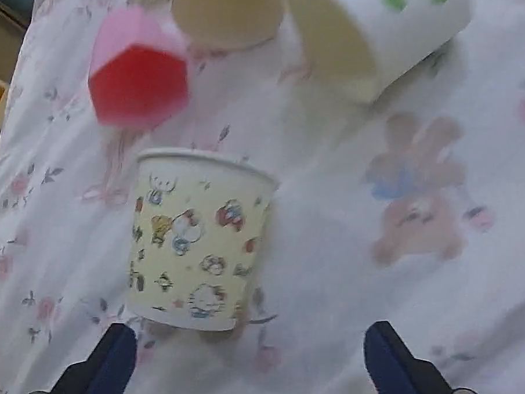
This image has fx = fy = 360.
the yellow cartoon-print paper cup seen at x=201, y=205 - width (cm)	6
